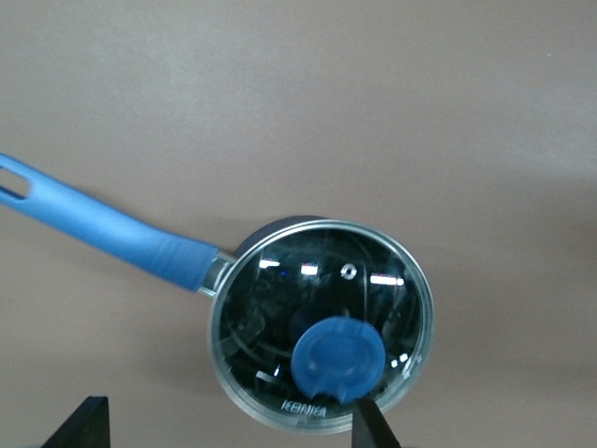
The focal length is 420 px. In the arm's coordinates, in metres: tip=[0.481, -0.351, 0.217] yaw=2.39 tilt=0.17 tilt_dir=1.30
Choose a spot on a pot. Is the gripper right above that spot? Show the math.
Pot: at (320, 325)
Going straight down, the gripper lands at: (228, 291)
Offset right in the image: about 0.056 m
Offset up in the image: about -0.008 m
Image right, in the arm's axes = (cos(yaw), sin(yaw)) = (cos(2.39), sin(2.39)) = (-0.731, 0.683)
Image up, in the arm's axes = (-sin(yaw), cos(yaw)) = (-0.683, -0.731)
Move = offset right * image right + offset up * image up = 0.056 * (-0.731, 0.683) + (-0.008) * (-0.683, -0.731) = (-0.035, 0.044) m
Target = tip + move = (0.481, -0.351) + (-0.035, 0.044) = (0.446, -0.307) m
Length of the move = sqrt((-0.035)^2 + 0.044^2) = 0.056 m
Lined up (within 0.02 m)? 0.056 >= 0.02, so no
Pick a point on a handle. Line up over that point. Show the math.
Handle: at (181, 260)
Going straight down, the gripper lands at: (228, 291)
Offset right in the image: about -0.032 m
Offset up in the image: about 0.023 m
Image right, in the arm's axes = (cos(yaw), sin(yaw)) = (cos(2.39), sin(2.39)) = (-0.731, 0.683)
Image up, in the arm's axes = (-sin(yaw), cos(yaw)) = (-0.683, -0.731)
Move = offset right * image right + offset up * image up = -0.032 * (-0.731, 0.683) + 0.023 * (-0.683, -0.731) = (0.008, -0.039) m
Target = tip + move = (0.481, -0.351) + (0.008, -0.039) = (0.489, -0.390) m
Length of the move = sqrt(0.008^2 + (-0.039)^2) = 0.040 m
Lined up already (within 0.02 m)? 0.040 >= 0.02, so no
